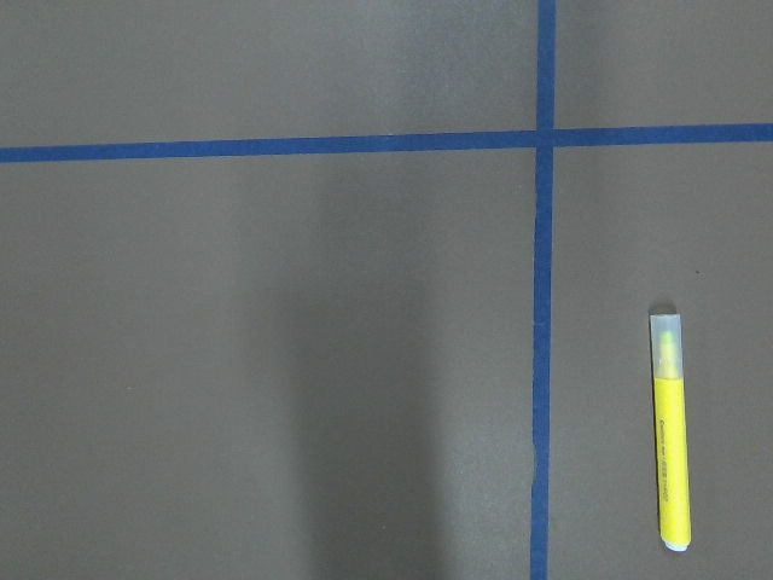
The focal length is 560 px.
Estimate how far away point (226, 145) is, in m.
0.36
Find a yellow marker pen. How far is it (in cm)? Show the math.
Position in the image: (673, 435)
Edges: (665, 312), (676, 551)
Span in the image = √((676 - 665)² + (551 - 312)²) = 239 px
Actual span ≈ 13.8 cm
Distance from the camera = focal length × actual span / span in the image = 560 × 13.8 / 239 = 32.3 cm
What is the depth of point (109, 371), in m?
0.38
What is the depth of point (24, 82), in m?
0.38
